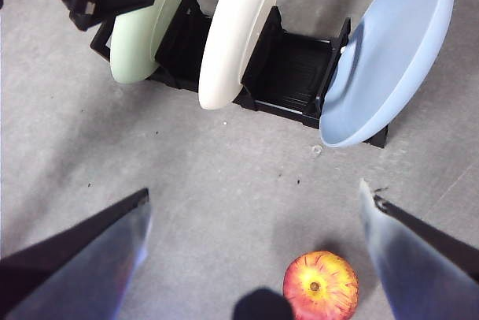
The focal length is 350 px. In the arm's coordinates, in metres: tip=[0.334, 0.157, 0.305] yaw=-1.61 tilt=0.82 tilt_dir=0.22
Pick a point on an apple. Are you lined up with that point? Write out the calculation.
Apple: at (322, 285)
Going straight down, the gripper lands at: (319, 253)
Gap right in the picture: about 0.001 m
Gap up in the picture: about -0.028 m
Picture right, in the arm's axes = (cos(yaw), sin(yaw)) = (cos(-1.61), sin(-1.61)) = (-0.039, -0.999)
Picture up, in the arm's axes = (-sin(yaw), cos(yaw)) = (0.999, -0.039)
Move = gap right * picture right + gap up * picture up = 0.001 * (-0.039, -0.999) + (-0.028) * (0.999, -0.039) = (-0.028, 0.000) m
New position = tip + move = (0.334, 0.157) + (-0.028, 0.000) = (0.306, 0.157) m
Distance to move = sqrt((-0.028)^2 + 0.000^2) = 0.028 m
Lined up (within 0.02 m)? 0.028 >= 0.02, so no
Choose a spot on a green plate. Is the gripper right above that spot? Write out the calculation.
Green plate: at (150, 13)
Going straight down, the gripper lands at: (319, 253)
Gap right in the picture: about -0.163 m
Gap up in the picture: about 0.247 m
Picture right, in the arm's axes = (cos(yaw), sin(yaw)) = (cos(-1.61), sin(-1.61)) = (-0.039, -0.999)
Picture up, in the arm's axes = (-sin(yaw), cos(yaw)) = (0.999, -0.039)
Move = gap right * picture right + gap up * picture up = -0.163 * (-0.039, -0.999) + 0.247 * (0.999, -0.039) = (0.253, 0.153) m
New position = tip + move = (0.334, 0.157) + (0.253, 0.153) = (0.587, 0.310) m
Distance to move = sqrt(0.253^2 + 0.153^2) = 0.296 m
Lined up (within 0.02 m)? 0.296 >= 0.02, so no
